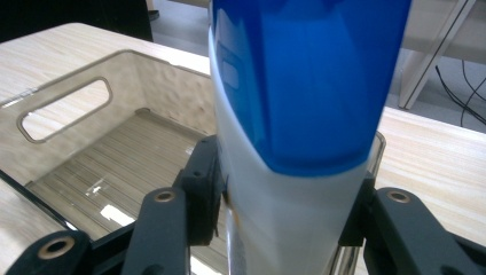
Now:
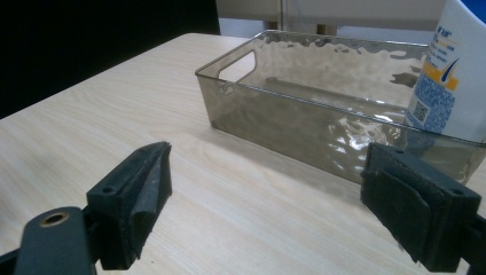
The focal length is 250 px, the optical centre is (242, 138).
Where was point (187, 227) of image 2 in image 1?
out of view
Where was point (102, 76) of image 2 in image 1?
out of view
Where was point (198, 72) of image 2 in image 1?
out of view
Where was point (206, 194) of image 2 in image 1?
out of view
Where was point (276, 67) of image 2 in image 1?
[147, 96]
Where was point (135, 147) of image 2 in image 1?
out of view
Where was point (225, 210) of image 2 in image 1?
out of view
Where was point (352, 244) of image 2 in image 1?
out of view
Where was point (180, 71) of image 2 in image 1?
[30, 84]
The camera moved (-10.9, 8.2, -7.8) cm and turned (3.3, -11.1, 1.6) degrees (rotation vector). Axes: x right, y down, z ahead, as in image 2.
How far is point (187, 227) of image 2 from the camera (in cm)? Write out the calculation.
In image 1: out of view, so can't triangulate
Depth ≈ 22.0 cm
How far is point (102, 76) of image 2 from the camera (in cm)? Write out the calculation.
In image 1: out of view, so can't triangulate
Depth ≈ 51.9 cm
